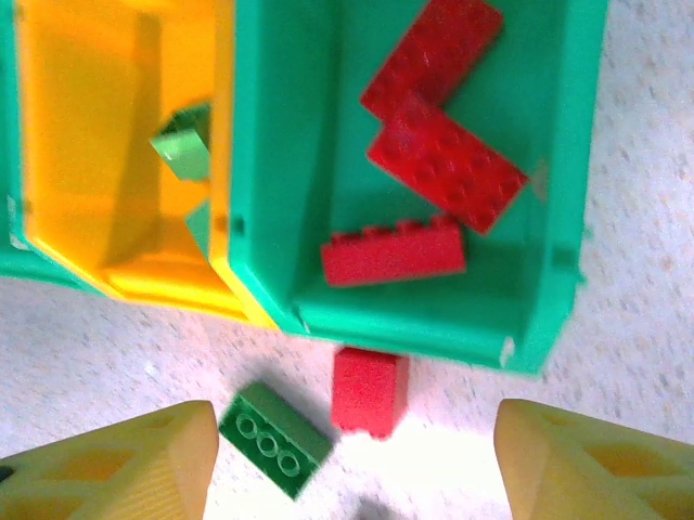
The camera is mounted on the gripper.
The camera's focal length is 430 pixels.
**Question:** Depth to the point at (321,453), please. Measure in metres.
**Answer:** Looks like 0.236 m.

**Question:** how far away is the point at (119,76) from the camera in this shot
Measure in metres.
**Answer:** I'd say 0.234 m.

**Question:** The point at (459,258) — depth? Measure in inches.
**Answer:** Around 7.0 in.

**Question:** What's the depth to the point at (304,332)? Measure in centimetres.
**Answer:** It's 20.5 cm away.

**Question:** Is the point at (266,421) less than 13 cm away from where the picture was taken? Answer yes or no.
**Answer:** No

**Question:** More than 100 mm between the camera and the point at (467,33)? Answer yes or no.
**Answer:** Yes

